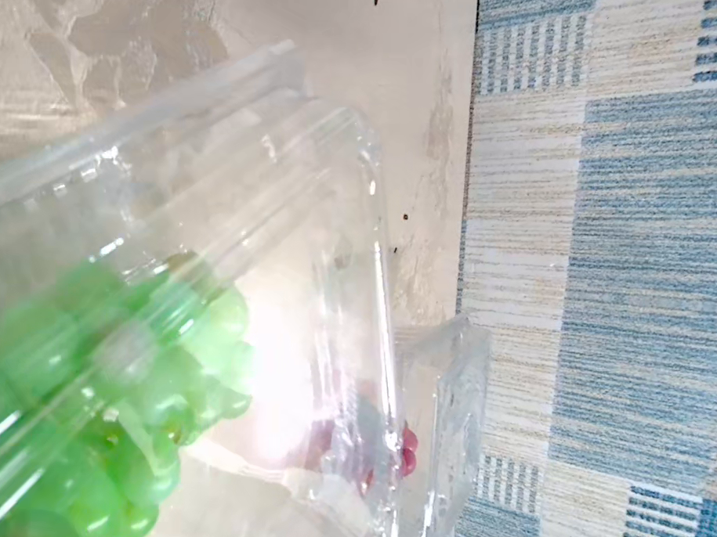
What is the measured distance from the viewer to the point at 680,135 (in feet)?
2.121

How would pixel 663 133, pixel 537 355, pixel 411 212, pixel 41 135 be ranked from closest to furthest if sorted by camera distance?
1. pixel 41 135
2. pixel 411 212
3. pixel 663 133
4. pixel 537 355

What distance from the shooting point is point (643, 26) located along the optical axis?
64.5 cm

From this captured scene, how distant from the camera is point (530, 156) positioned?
2.292 ft

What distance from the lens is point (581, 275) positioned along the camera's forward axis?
2.285ft

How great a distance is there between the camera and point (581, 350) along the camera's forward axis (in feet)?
2.321

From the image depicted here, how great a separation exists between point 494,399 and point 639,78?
368 millimetres

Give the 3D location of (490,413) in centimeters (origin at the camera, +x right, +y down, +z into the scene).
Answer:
(16.2, 18.2, 75.9)

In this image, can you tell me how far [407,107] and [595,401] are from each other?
444 millimetres

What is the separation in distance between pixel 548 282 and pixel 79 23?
639 mm

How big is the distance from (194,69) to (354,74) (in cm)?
16.0

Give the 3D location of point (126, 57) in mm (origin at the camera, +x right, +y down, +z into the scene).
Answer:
(-78, -67, 169)

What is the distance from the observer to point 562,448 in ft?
2.397

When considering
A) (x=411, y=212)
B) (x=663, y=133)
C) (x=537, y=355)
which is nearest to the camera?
(x=411, y=212)

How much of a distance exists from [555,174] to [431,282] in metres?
0.229

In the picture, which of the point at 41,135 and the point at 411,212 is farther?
the point at 411,212

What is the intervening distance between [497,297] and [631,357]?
14.6cm

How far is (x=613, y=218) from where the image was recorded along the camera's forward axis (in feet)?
2.221

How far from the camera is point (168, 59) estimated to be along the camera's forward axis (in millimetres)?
188

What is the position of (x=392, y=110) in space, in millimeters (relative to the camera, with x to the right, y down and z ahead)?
(18, -105, 409)

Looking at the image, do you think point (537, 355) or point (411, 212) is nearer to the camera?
point (411, 212)

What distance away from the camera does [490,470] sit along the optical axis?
77.0 centimetres
